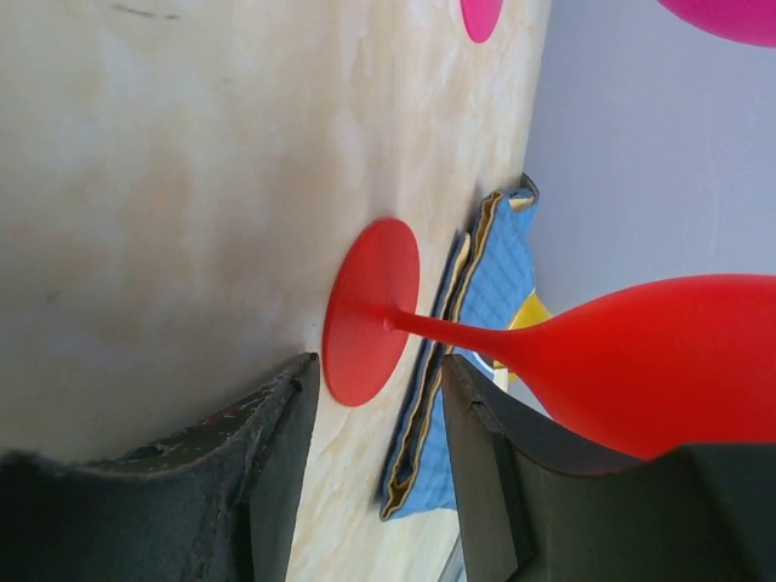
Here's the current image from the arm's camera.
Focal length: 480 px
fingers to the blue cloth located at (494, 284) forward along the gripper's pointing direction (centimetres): 11.7
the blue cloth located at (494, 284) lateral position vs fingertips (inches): 2.8 to the right
